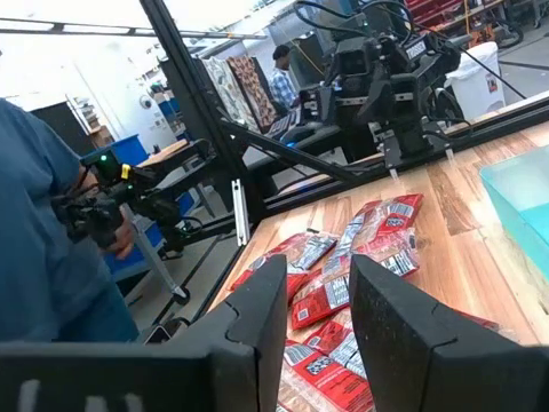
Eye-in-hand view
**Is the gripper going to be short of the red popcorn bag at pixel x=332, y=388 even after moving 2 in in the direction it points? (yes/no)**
Yes

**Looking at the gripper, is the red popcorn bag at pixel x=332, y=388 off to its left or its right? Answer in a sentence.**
In the photo, the red popcorn bag at pixel x=332, y=388 is found to the right of the gripper.

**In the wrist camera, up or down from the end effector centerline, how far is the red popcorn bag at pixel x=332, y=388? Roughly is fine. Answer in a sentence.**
The up/down offset of the red popcorn bag at pixel x=332, y=388 from the tool axis, in the gripper's frame, is 7 in down.

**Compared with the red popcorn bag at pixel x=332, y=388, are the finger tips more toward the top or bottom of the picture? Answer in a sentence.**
The finger tips are nearer the top of the picture than the red popcorn bag at pixel x=332, y=388.

